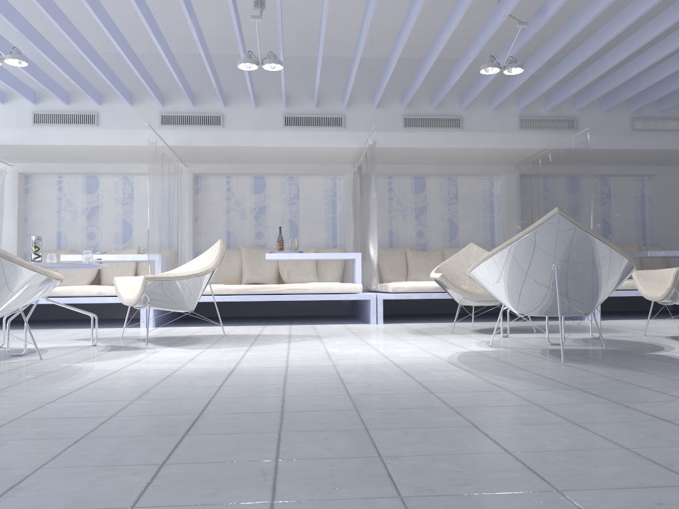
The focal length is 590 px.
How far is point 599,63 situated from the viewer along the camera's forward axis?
19.2ft

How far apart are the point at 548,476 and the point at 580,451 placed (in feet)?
0.70

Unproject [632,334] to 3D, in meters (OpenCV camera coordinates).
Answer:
(2.16, 0.59, 4.34)

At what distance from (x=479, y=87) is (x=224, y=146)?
2.91 metres

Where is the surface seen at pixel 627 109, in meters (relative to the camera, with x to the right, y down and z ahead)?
(3.50, -1.77, 7.15)

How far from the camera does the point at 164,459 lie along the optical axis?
1303 mm

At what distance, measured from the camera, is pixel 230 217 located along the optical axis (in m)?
7.90

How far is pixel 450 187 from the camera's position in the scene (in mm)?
8155

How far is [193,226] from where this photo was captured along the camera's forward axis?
7.71 meters

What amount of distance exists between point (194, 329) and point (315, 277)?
2.35 metres

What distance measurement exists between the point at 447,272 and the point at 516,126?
2850mm

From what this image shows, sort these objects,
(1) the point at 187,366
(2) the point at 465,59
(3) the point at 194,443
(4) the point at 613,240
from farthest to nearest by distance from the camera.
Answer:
1. (4) the point at 613,240
2. (2) the point at 465,59
3. (1) the point at 187,366
4. (3) the point at 194,443

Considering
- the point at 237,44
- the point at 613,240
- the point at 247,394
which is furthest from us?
the point at 613,240

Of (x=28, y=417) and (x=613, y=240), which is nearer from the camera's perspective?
(x=28, y=417)

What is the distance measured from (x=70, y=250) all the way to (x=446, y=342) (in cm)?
557

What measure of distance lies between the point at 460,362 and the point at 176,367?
137cm

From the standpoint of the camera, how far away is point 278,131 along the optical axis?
6809 mm

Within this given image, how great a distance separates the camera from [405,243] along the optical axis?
26.5ft

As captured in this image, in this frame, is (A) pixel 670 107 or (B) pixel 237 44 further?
(A) pixel 670 107

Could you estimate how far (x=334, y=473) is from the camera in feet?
3.91

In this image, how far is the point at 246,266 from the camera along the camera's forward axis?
295 inches

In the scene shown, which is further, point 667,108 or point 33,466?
point 667,108

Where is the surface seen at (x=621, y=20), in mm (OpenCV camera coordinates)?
(2307, -1917, 4809)
